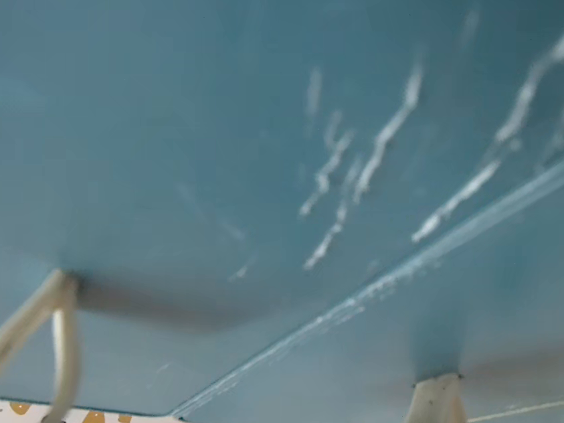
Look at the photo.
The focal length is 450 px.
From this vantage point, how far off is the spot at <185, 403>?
14.4 centimeters
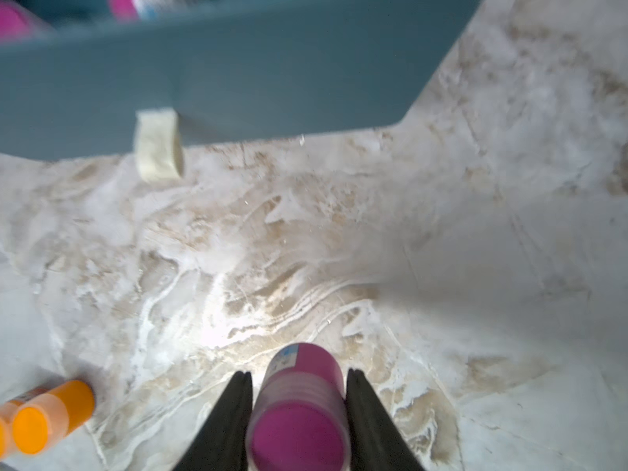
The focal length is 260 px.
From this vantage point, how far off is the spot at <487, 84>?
18.8 centimeters
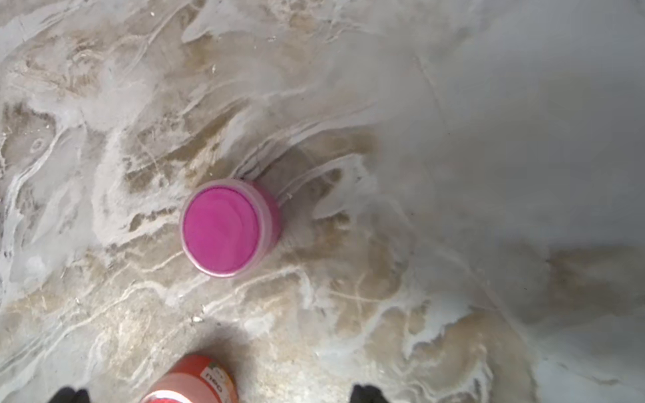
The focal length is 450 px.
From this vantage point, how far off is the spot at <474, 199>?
18.6 centimeters
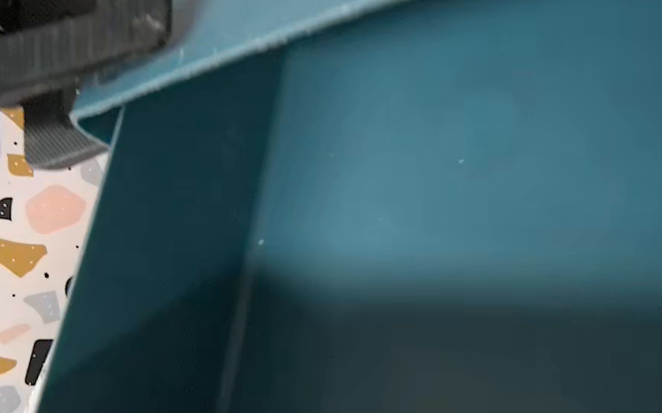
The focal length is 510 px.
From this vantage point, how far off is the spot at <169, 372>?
16.2 centimeters
